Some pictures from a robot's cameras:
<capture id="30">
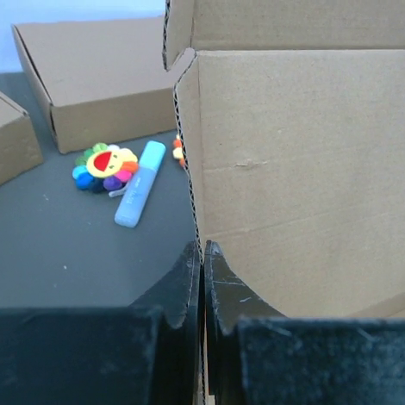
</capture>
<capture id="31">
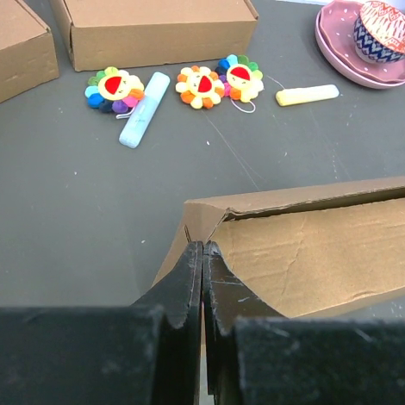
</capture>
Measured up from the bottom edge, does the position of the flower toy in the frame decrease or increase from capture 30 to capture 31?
increase

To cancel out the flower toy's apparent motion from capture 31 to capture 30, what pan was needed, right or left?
left

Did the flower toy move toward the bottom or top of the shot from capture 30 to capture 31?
top

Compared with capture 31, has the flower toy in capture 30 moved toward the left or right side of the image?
left

